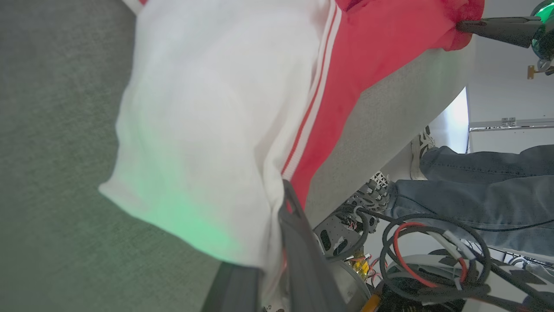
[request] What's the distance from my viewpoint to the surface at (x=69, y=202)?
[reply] The surface at (x=69, y=202) is at a depth of 9.0cm.
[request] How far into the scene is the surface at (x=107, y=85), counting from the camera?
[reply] The surface at (x=107, y=85) lies at roughly 9.3cm from the camera.
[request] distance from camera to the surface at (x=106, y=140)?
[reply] The depth of the surface at (x=106, y=140) is 9.6cm.
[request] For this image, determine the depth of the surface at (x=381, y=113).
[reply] The estimated depth of the surface at (x=381, y=113) from the camera is 25.4cm.
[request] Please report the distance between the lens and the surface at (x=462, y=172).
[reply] The surface at (x=462, y=172) has a depth from the camera of 78.3cm.
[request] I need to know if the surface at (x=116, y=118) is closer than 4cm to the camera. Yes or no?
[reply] no
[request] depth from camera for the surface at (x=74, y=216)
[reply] The depth of the surface at (x=74, y=216) is 9.2cm.
